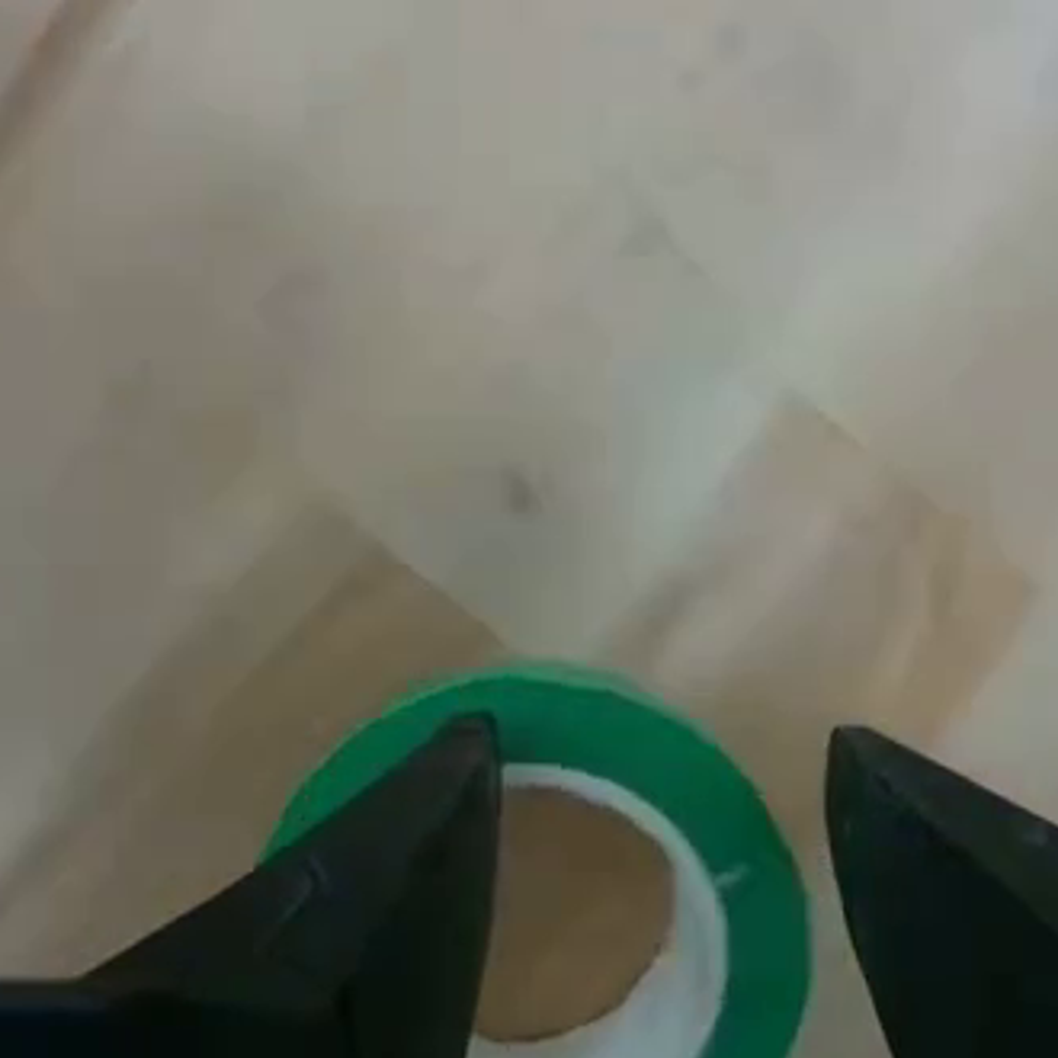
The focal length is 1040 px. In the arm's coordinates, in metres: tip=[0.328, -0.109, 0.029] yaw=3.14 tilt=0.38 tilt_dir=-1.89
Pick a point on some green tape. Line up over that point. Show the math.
Green tape: pixel (578, 719)
Spot straight below the gripper: (654, 759)
Gap right in the image: about -0.008 m
Gap up in the image: about 0.004 m
Image right, in the arm's axes = (cos(yaw), sin(yaw)) = (cos(3.14), sin(3.14)) = (-1.000, 0.002)
Image up, in the arm's axes = (-sin(yaw), cos(yaw)) = (-0.002, -1.000)
Move = gap right * image right + gap up * image up = -0.008 * (-1.000, 0.002) + 0.004 * (-0.002, -1.000) = (0.008, -0.004) m
Target = tip + move = (0.328, -0.109) + (0.008, -0.004) = (0.336, -0.113) m
Length of the move = sqrt(0.008^2 + (-0.004)^2) = 0.009 m
Lined up before moving (within 0.02 m)? 0.009 < 0.02, so yes
